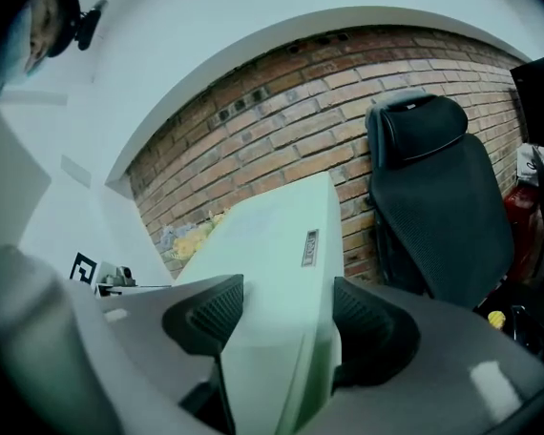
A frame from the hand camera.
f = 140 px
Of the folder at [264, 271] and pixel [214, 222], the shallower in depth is the folder at [264, 271].
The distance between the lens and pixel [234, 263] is 13 cm.
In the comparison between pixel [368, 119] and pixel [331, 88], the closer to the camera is pixel [368, 119].
